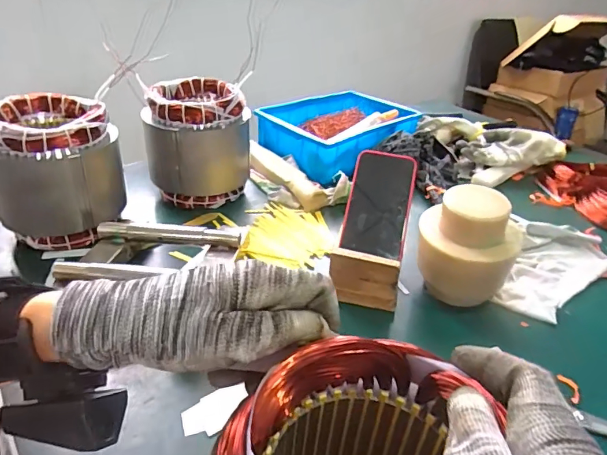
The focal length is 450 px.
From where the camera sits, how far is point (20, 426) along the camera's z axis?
26.3 cm

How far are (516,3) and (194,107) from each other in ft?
5.442

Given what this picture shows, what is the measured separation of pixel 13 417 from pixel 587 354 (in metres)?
0.528

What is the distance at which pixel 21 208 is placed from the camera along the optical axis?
54.3 cm

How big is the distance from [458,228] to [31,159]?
1.603 ft

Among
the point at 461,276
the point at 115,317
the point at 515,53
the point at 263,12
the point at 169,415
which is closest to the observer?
the point at 115,317

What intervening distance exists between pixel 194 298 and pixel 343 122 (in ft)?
2.374

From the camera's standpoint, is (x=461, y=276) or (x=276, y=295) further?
(x=461, y=276)

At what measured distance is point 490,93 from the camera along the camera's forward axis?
5.741 ft

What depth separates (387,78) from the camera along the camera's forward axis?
1.758 metres

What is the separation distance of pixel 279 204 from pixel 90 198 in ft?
0.894

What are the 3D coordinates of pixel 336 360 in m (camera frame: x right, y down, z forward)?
(0.018, 0.071, 0.244)

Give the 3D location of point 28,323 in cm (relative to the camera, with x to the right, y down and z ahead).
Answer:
(-14.3, 5.0, 23.6)

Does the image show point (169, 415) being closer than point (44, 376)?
No

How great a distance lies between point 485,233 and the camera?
0.496m

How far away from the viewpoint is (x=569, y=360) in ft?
1.591

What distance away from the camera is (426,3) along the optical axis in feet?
5.269

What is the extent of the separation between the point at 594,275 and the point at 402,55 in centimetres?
131.9

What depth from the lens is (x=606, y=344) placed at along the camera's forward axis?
0.500 m

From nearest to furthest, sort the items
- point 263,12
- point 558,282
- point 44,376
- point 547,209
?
point 44,376 → point 558,282 → point 547,209 → point 263,12

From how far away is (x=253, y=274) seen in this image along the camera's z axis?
0.241 meters

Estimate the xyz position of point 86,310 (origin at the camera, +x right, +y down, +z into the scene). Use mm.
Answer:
(-108, 41, 226)

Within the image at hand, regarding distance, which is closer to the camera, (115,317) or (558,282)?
(115,317)
